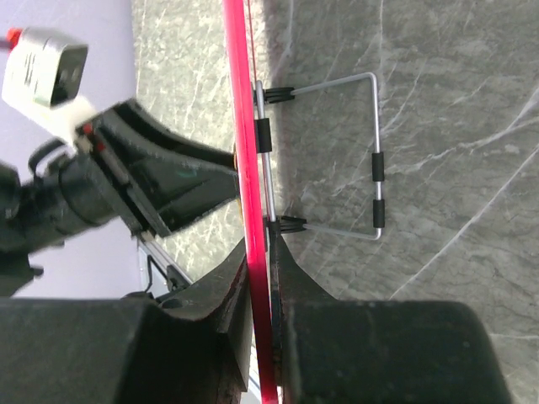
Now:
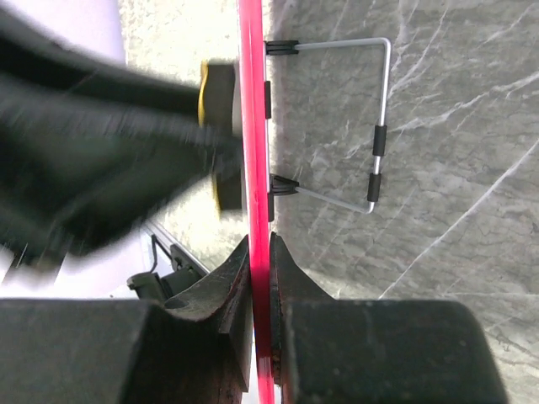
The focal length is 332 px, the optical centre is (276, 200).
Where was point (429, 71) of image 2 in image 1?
[406, 125]
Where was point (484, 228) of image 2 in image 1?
[453, 269]
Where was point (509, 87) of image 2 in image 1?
[472, 144]
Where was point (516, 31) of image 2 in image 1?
[477, 98]
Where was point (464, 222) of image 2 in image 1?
[436, 262]
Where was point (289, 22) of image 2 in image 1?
[285, 69]
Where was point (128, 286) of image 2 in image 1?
hidden
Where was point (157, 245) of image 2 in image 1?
[152, 265]
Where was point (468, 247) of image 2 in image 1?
[440, 286]
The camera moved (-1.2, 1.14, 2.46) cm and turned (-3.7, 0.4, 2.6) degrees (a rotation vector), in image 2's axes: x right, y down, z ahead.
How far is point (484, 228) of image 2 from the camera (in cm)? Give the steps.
Match in image 1: (453, 269)
Lens distortion: small
With the camera's turn undone = (453, 269) rotated by (3.7, -0.4, -2.6) degrees = (451, 239)
Disparity in x = 451 - 484 = -33 px
Pixels from centre = 451 - 276 = 175 px
Depth = (focal length · move right - pixels from centre · move ahead) / disparity = (332 · (-1.2) - 175 · 2.46) / (-33) = (-398.4 - 430.5) / (-33) = -828.9 / (-33) = 25.1 cm
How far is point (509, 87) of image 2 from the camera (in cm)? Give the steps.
Match in image 1: (472, 144)
Lens distortion: small
With the camera's turn undone = (472, 144) rotated by (3.7, -0.4, -2.6) degrees = (468, 113)
Disparity in x = 468 - 509 = -41 px
Pixels from centre = 468 - 276 = 192 px
Depth = (focal length · move right - pixels from centre · move ahead) / disparity = (332 · (-1.2) - 192 · 2.46) / (-41) = (-398.4 - 472.32) / (-41) = -870.72 / (-41) = 21.2 cm
